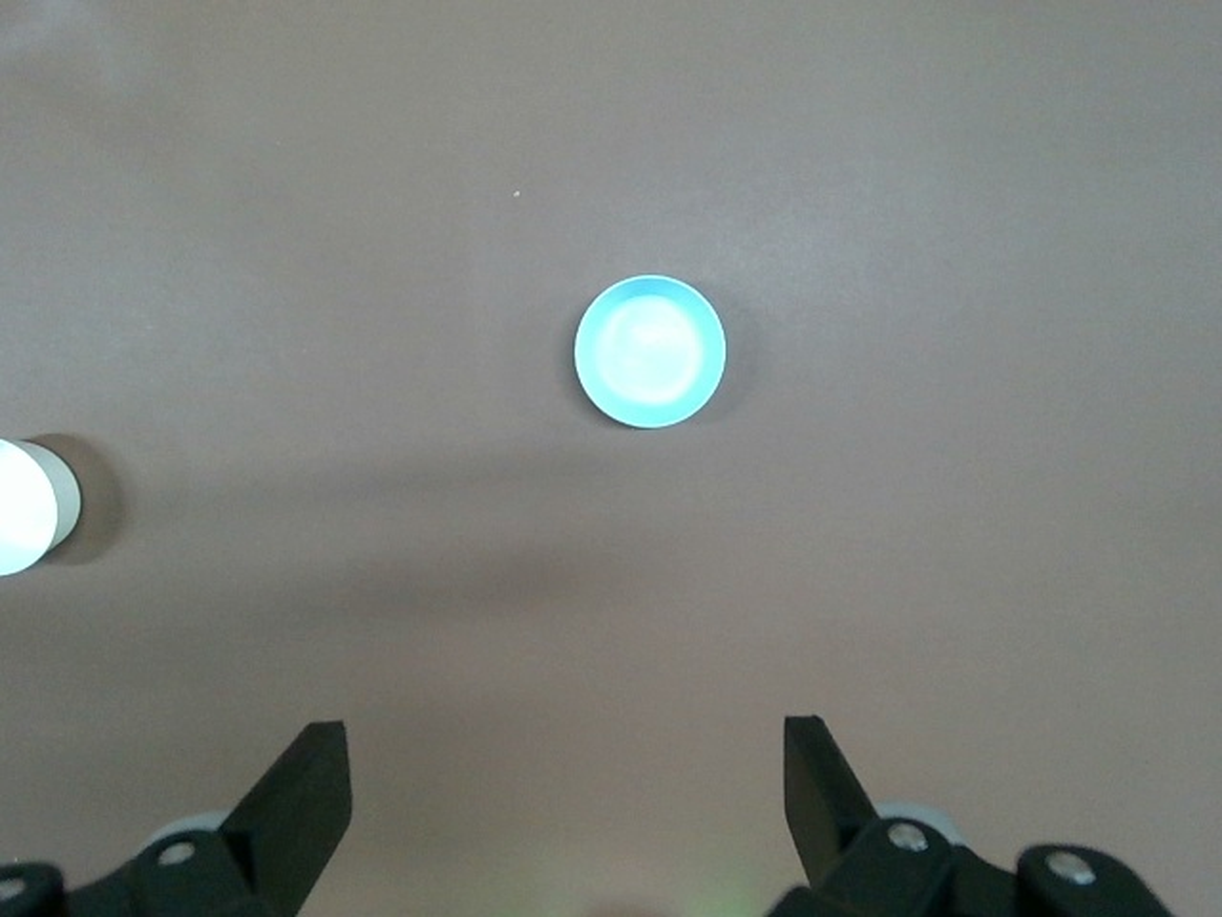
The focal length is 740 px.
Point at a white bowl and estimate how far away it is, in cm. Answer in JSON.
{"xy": [29, 507], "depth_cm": 60.6}
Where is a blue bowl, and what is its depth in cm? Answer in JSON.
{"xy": [650, 352], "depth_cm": 62.8}
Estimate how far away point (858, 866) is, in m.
0.10
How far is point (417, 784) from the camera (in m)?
0.70
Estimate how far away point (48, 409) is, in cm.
65.5
